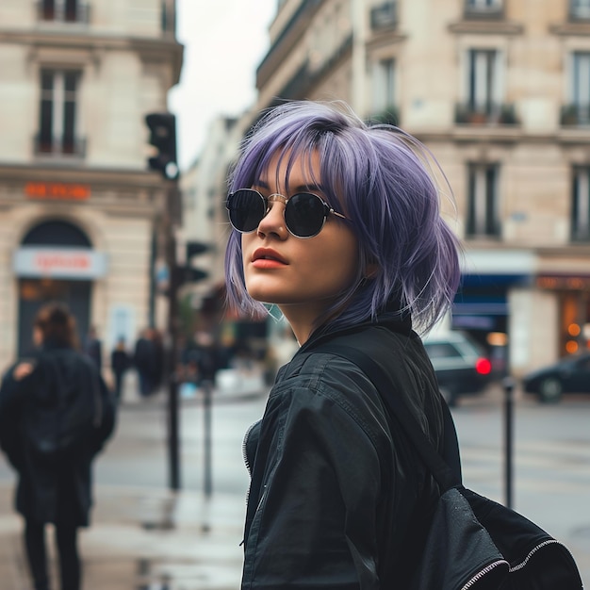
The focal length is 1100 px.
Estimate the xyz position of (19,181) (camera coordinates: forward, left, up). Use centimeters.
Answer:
(2853, 714, 294)

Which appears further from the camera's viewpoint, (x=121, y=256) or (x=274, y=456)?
(x=121, y=256)

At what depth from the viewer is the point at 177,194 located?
1141 cm

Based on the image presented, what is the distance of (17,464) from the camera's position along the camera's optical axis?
239 inches

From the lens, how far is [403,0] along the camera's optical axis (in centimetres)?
3344

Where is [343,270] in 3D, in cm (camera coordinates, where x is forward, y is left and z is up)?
(184, -8, 4)

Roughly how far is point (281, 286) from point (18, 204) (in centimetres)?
2758

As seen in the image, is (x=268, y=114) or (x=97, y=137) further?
(x=97, y=137)

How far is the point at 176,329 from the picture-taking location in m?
11.2

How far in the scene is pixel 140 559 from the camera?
6887mm

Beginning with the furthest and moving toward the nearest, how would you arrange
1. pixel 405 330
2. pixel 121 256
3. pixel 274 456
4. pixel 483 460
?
pixel 121 256
pixel 483 460
pixel 405 330
pixel 274 456

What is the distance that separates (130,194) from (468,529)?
27678 millimetres

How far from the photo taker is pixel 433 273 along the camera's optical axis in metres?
1.97

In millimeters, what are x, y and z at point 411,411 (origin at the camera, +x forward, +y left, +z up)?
(1698, -179, -179)

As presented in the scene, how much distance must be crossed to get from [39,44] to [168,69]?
342 cm

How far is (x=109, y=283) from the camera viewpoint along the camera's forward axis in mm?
28500

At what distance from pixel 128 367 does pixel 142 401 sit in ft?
4.05

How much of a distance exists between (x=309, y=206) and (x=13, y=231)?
90.0ft

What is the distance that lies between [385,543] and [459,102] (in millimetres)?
32295

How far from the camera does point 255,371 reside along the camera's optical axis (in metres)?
43.7

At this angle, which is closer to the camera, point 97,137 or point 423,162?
point 423,162

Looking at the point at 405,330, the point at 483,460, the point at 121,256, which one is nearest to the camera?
the point at 405,330

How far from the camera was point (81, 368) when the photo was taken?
6.13m
